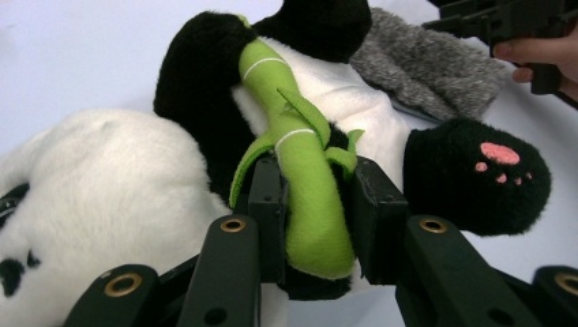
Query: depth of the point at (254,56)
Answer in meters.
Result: 0.102
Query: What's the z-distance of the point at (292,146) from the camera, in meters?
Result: 0.084
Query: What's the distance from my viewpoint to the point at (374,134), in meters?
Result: 0.108
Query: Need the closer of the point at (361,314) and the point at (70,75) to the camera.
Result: point at (361,314)
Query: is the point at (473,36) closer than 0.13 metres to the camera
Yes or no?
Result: no
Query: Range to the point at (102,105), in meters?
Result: 0.224
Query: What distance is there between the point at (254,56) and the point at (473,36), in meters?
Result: 0.287
